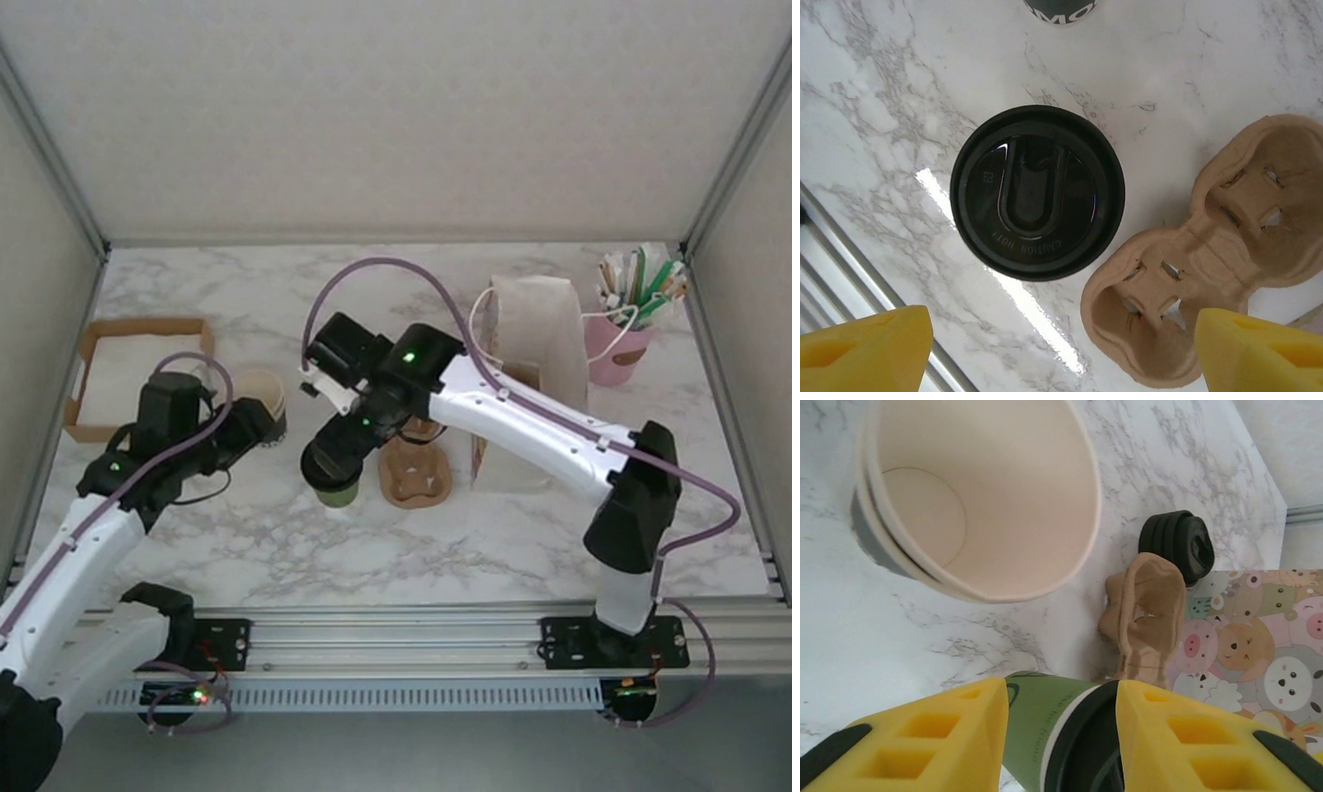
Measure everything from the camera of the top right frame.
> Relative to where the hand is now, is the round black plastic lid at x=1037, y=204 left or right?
Left
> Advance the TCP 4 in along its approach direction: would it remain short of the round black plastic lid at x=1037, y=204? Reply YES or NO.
NO
